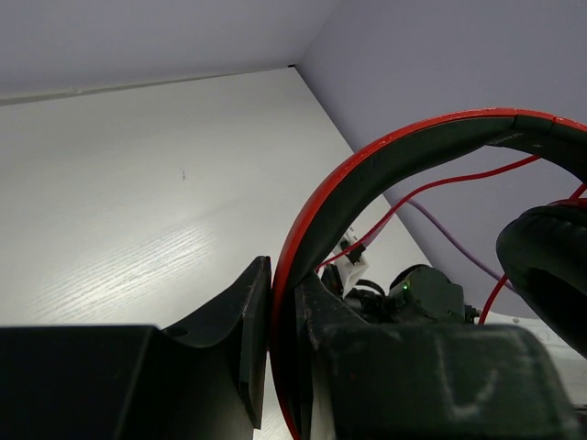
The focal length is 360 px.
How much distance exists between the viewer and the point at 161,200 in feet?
1.89

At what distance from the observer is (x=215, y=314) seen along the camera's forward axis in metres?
0.09

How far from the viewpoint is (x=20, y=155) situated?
493 mm

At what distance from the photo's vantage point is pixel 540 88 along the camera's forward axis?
2.065ft

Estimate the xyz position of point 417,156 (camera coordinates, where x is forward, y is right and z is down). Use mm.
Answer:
(122, 41, -23)

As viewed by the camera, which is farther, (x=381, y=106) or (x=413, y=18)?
(x=381, y=106)

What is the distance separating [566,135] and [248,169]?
60.8cm

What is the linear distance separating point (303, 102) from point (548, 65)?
1.640ft

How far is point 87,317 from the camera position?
17.89 inches

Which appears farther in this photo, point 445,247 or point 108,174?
point 445,247

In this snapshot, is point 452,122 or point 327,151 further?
point 327,151

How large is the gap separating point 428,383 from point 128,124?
2.196 feet

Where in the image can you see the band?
[367, 175]

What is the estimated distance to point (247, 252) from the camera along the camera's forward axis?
2.038 feet

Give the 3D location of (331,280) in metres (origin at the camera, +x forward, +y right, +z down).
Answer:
(0.406, 0.040, 0.063)

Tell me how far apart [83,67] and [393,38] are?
59.7 cm

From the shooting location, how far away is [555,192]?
0.68 m

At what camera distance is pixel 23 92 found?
0.53 meters
